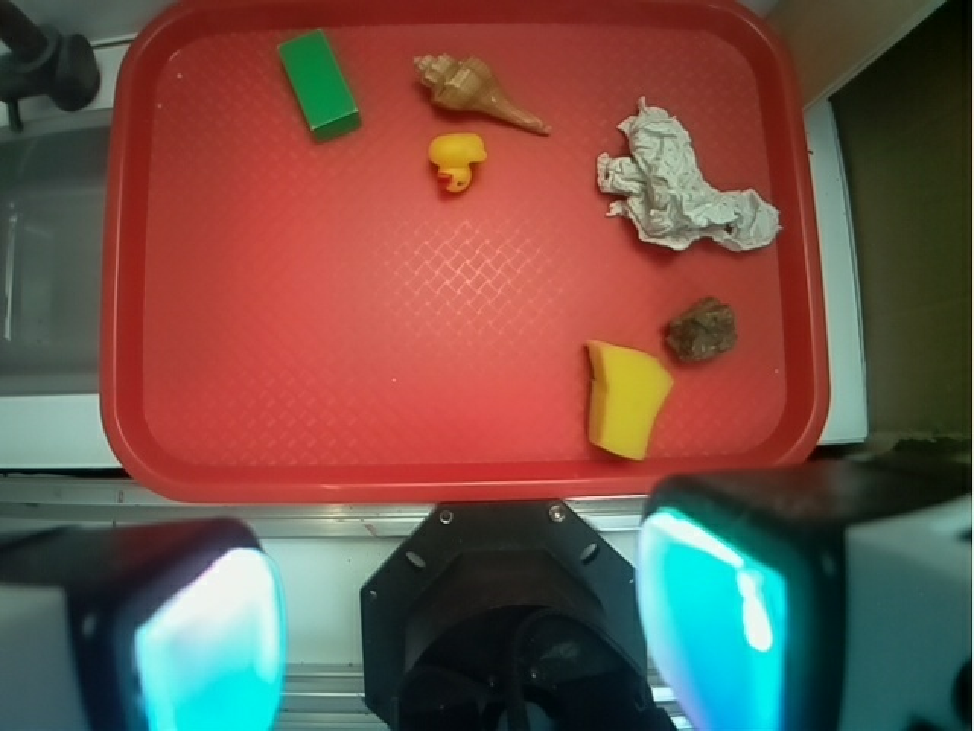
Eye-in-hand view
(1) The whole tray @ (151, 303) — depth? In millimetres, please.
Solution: 279
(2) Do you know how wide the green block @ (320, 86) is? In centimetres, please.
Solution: 3.0
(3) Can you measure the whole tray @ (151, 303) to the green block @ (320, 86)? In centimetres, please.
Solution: 15.8
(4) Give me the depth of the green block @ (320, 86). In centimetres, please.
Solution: 28.1
